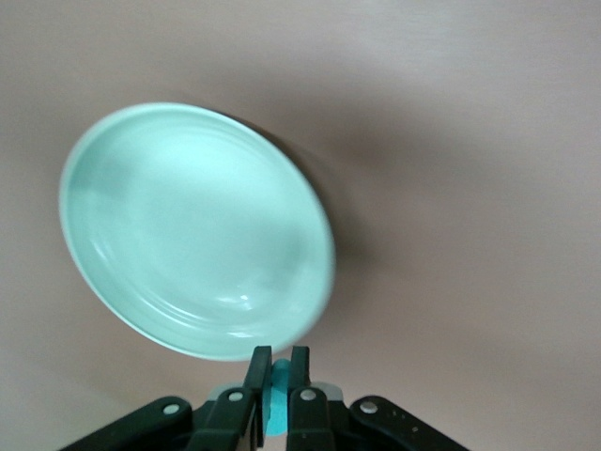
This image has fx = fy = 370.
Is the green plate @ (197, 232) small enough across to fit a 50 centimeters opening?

Yes.

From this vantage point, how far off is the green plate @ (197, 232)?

Looks like 27.0 centimeters.

